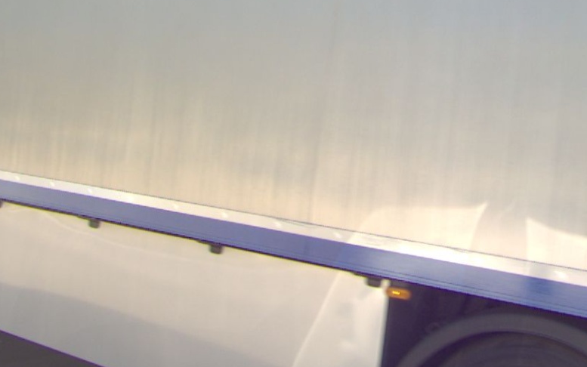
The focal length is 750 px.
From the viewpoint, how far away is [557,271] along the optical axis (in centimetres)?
239

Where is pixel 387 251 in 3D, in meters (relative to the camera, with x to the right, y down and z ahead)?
(0.37, 0.26, 2.87)

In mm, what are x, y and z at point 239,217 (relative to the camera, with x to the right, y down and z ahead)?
(-224, 146, 3379)

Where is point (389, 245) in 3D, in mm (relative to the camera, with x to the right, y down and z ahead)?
(375, 232, 2858)

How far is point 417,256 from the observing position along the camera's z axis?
2783mm

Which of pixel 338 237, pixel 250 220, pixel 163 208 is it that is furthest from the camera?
pixel 163 208

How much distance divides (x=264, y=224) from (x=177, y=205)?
1.84 ft

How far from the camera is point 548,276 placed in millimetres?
2431

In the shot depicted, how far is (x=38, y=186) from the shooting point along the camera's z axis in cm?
432

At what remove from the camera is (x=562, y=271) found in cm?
239

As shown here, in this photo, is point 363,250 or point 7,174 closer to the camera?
point 363,250

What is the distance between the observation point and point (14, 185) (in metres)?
4.47

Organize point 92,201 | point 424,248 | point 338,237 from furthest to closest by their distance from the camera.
point 92,201 → point 338,237 → point 424,248

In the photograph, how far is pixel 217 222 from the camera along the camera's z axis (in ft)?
11.4

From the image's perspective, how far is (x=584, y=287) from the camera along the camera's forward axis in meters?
2.31

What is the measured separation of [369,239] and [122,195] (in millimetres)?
1477

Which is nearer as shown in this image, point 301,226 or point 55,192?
point 301,226

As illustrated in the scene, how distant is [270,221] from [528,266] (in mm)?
1212

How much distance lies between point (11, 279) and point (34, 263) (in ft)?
0.54

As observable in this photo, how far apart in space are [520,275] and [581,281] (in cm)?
24

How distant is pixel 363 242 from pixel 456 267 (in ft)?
1.40

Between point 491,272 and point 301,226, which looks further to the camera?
point 301,226

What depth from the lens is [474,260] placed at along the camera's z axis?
2631 mm
